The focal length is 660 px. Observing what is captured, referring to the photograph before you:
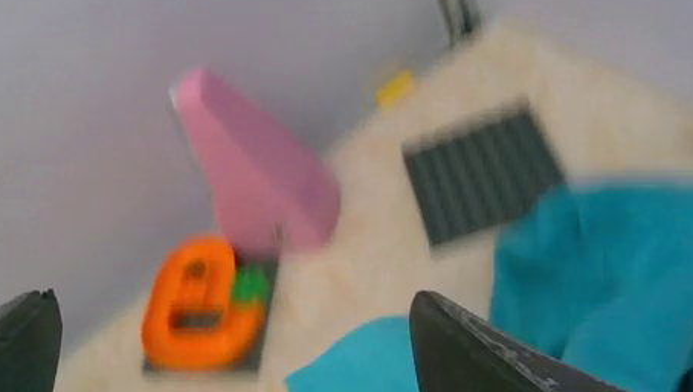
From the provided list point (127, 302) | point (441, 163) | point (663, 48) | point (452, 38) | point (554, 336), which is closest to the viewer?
point (554, 336)

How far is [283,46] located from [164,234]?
25.1 centimetres

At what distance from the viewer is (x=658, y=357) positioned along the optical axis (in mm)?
430

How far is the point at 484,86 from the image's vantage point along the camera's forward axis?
27.96 inches

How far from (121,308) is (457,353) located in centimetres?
67.1

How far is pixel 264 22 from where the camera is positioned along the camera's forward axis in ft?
2.21

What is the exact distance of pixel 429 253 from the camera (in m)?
0.61

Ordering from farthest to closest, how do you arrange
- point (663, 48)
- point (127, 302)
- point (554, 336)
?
point (127, 302) > point (663, 48) > point (554, 336)

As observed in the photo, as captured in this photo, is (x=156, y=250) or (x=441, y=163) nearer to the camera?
(x=441, y=163)

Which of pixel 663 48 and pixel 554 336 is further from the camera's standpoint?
pixel 663 48

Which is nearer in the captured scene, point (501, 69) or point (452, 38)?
point (501, 69)

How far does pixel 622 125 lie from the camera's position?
62.2cm

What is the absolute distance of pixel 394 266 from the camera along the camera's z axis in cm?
61.3

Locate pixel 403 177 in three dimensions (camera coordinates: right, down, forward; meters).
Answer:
(0.054, -0.018, 0.674)

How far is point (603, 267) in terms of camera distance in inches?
20.45

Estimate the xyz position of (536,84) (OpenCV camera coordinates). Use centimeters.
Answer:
(18.4, -10.9, 68.8)

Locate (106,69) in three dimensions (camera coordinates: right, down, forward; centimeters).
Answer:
(-22.7, -12.0, 60.2)

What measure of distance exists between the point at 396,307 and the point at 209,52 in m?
0.31

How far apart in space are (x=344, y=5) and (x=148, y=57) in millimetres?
220

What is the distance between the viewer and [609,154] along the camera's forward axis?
1.999ft

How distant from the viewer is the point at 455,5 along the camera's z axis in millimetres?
781

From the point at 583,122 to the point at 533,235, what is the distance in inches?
5.67

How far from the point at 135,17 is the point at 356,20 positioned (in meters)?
0.25
